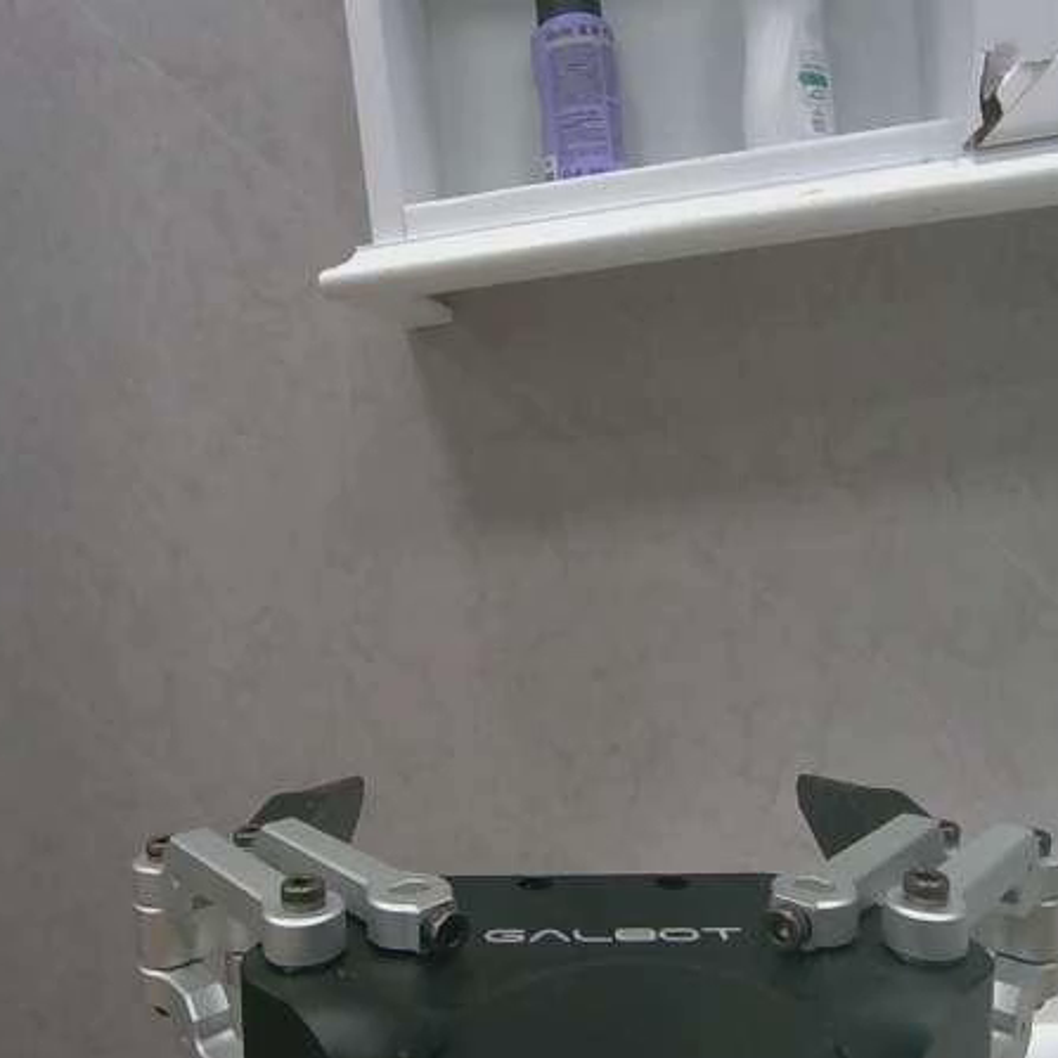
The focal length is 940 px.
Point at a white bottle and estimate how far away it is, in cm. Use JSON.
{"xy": [791, 84], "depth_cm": 42.5}
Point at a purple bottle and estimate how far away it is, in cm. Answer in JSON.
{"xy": [581, 124], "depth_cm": 45.5}
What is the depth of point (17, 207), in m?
0.559
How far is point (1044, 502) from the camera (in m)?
0.502
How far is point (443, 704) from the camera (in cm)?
56.4
